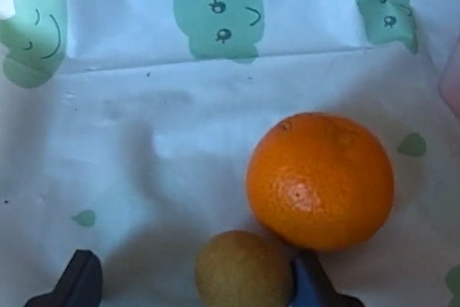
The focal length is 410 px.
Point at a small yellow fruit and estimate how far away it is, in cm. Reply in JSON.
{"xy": [243, 286], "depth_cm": 10.5}
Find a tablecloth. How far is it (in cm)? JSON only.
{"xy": [105, 134], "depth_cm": 16.2}
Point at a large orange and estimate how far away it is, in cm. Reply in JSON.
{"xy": [320, 189], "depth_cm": 10.8}
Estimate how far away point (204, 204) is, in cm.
14.2
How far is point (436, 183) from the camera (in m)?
0.142
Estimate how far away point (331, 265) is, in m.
0.125
